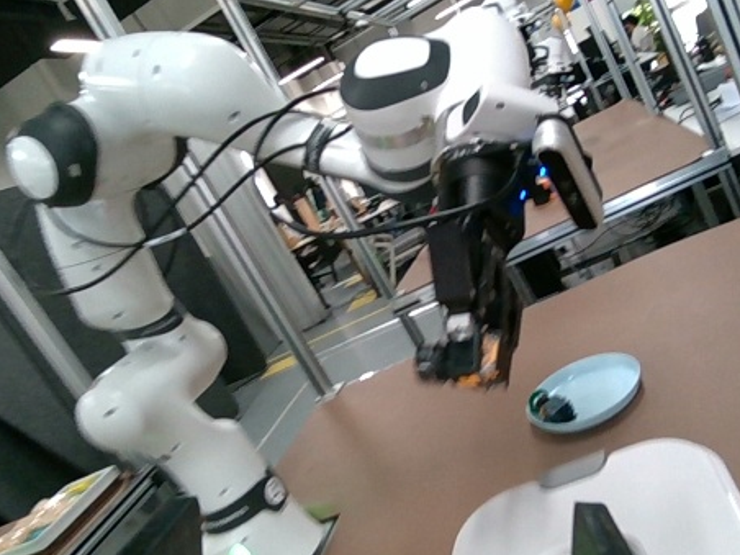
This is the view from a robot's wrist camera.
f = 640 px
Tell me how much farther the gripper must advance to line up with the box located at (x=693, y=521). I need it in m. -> 0.265 m from the fingertips.
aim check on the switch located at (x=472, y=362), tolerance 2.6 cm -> No.
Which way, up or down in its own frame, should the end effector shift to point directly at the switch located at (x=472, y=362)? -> Move the gripper down.
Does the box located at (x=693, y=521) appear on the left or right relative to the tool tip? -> Right, no doubt.
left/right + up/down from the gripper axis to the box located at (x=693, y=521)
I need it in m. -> You'd move 0.196 m right and 0.140 m down.
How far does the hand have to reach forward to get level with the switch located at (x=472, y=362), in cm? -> Still 34.6 cm.
